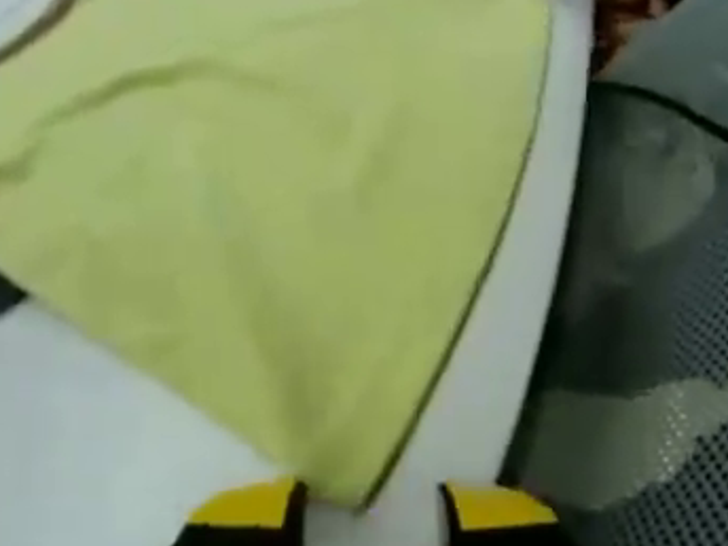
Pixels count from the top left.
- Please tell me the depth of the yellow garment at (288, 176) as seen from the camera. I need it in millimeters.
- 183 millimeters
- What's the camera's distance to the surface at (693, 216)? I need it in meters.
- 0.134 meters
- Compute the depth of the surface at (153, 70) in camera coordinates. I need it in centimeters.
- 22.2 centimeters
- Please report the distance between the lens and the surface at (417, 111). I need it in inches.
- 8.1 inches
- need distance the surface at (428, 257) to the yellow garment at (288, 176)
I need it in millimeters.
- 67 millimeters
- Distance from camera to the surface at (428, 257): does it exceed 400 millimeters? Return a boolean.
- false
